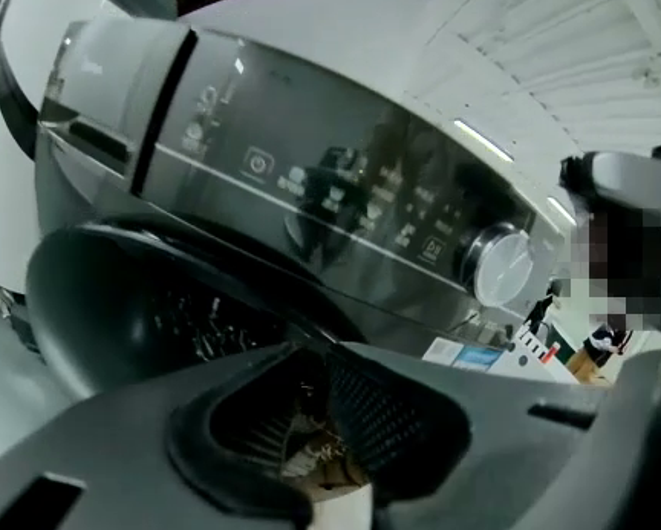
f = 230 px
- does the control panel @ column 345, row 190 sit further than 7 cm away from the lens
Return JSON.
- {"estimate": true}
- What's the camera's distance to the spot at column 458, row 265? In centimeters, please. Return JSON.
- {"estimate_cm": 17.4}
- Depth estimate for the spot at column 513, row 204, please. In centimeters, please. Return JSON.
- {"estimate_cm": 16.2}
- Between the spot at column 458, row 265 and the spot at column 513, row 204, how far is it? In centimeters, please. Return JSON.
- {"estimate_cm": 7.1}
- In this image, which is closer: the spot at column 273, row 195 or the spot at column 501, row 310? Return JSON.
- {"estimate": "spot at column 273, row 195"}
- Which is at a greater distance from the camera, the spot at column 175, row 199 or the spot at column 470, row 331? Return JSON.
- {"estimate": "spot at column 470, row 331"}
- Estimate the distance between the camera and the spot at column 393, row 111. In centimeters, please. Return JSON.
- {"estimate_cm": 12.9}
